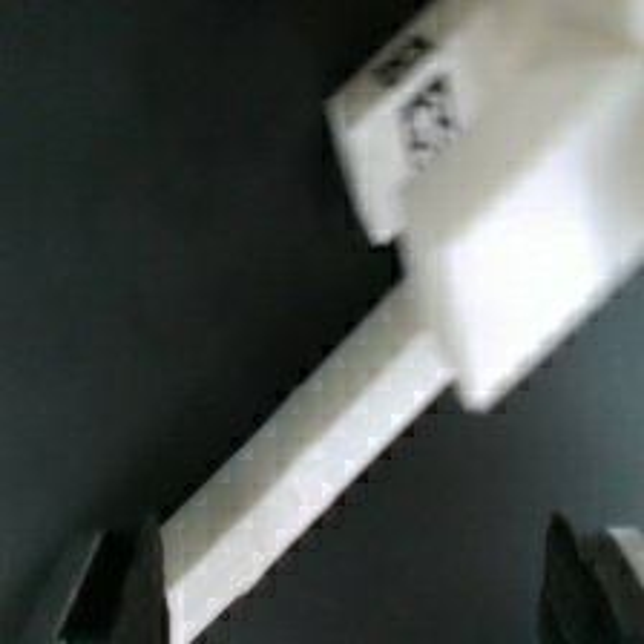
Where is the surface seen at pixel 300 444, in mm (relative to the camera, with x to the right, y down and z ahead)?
(-12, 33, 210)

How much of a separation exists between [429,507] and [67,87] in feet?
0.715

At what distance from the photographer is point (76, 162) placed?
0.181 m

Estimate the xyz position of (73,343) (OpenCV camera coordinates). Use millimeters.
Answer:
(-110, 6, 198)

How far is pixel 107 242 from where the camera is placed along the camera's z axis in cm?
19.1

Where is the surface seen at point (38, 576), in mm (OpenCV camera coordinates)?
(-140, 71, 221)

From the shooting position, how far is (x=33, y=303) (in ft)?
0.624

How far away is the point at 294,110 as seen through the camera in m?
0.195

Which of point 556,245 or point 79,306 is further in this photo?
point 79,306

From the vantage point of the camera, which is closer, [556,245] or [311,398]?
[556,245]

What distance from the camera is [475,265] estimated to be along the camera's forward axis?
0.111m

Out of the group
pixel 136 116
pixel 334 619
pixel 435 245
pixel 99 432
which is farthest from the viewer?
pixel 334 619

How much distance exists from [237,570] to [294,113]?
0.396 ft

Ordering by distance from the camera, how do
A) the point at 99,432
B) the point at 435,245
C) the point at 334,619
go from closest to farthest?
the point at 435,245, the point at 99,432, the point at 334,619

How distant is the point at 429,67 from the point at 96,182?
0.135 metres

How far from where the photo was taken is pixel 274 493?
0.207 meters

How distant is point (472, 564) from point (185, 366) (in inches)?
7.55

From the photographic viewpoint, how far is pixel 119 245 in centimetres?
19.3

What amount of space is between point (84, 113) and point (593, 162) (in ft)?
0.573

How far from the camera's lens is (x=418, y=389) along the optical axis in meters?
0.210

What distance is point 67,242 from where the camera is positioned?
0.188 meters

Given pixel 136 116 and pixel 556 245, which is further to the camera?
pixel 136 116

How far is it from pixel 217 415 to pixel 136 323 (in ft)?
0.146
